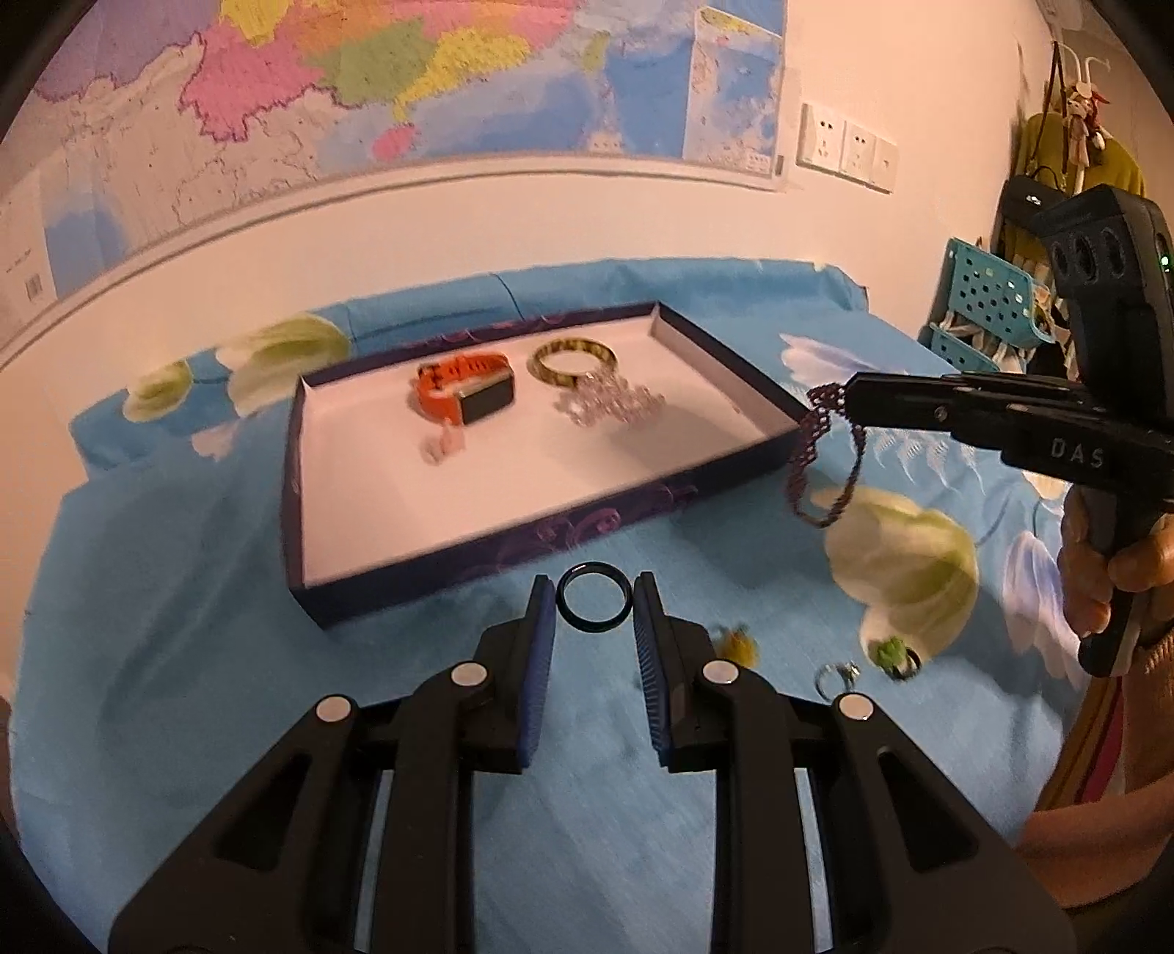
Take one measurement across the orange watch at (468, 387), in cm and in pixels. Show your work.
Real span ≈ 6.2 cm
Opposite edges: (419, 401), (513, 375)
Span in the image = √((513 - 419)² + (401 - 375)²) = 98 px
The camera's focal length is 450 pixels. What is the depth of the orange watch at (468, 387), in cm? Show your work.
Distance = focal length × real span / span in the image = 450 × 6.2 / 98 = 28.5 cm
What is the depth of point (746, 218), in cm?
45.1
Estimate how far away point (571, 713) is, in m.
0.15
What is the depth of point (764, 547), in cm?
22.0
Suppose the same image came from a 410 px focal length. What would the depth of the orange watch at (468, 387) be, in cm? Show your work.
Distance = focal length × real span / span in the image = 410 × 6.2 / 98 = 25.9 cm
